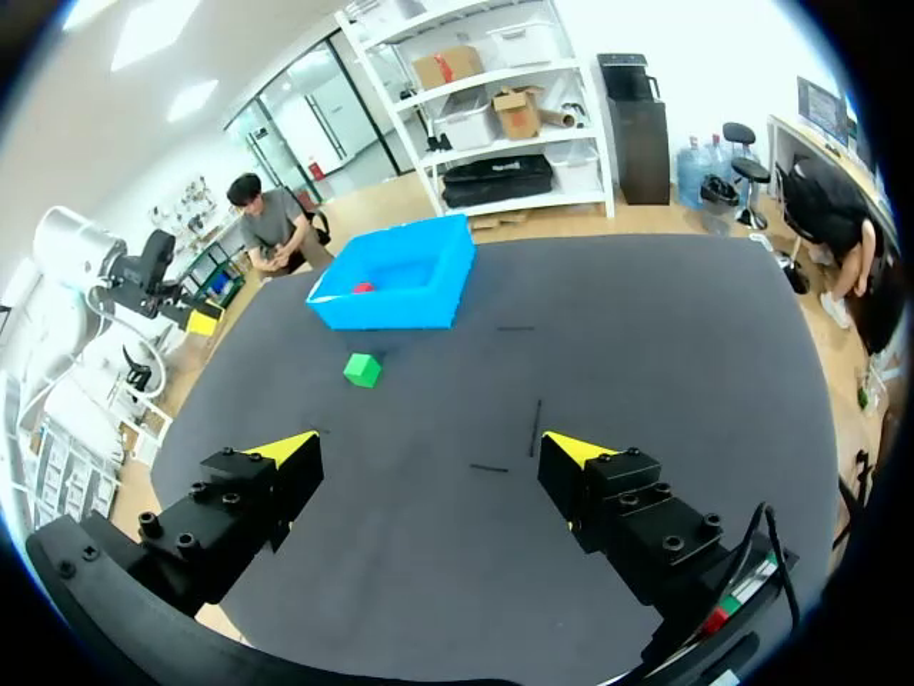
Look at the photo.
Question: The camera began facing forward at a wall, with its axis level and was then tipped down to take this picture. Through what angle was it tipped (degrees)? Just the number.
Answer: 47

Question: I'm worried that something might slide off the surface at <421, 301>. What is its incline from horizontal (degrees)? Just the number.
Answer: 87

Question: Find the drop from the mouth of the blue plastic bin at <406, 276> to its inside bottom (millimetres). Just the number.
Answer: 71

